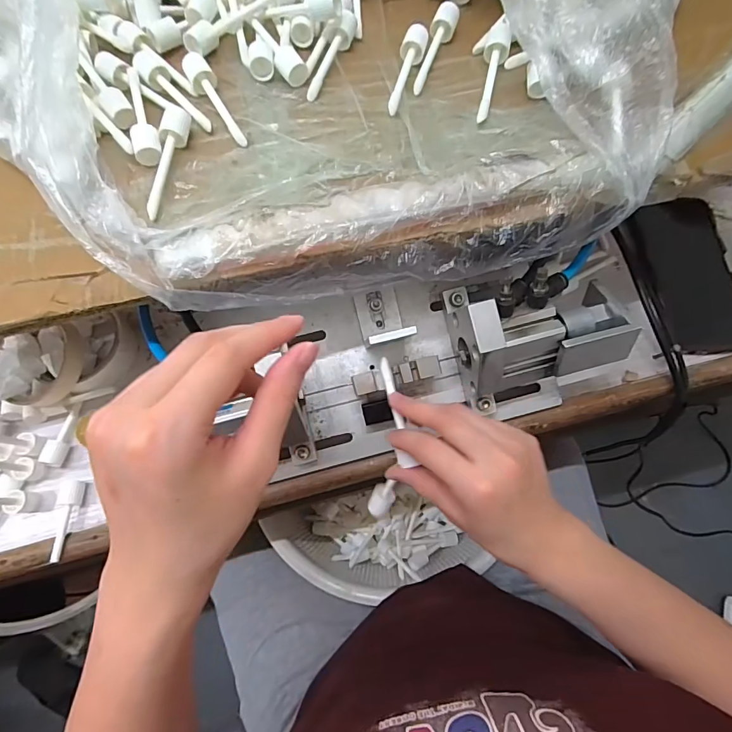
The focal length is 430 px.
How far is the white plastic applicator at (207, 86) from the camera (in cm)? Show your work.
Opposite edges: (186, 53), (245, 147)
Actual size ≈ 8.1 cm
Size in pixels = sqrt((245 - 186)^2 + (147 - 53)^2) = 111 px
Distance from the camera = focal length * actual size / size in pixels = 430 * 8.1 / 111 = 31.4 cm
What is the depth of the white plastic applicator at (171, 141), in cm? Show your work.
Opposite edges: (178, 106), (152, 223)
Actual size ≈ 8.3 cm
Size in pixels = sqrt((178 - 152)^2 + (223 - 106)^2) = 120 px
Distance from the camera = focal length * actual size / size in pixels = 430 * 8.3 / 120 = 29.7 cm
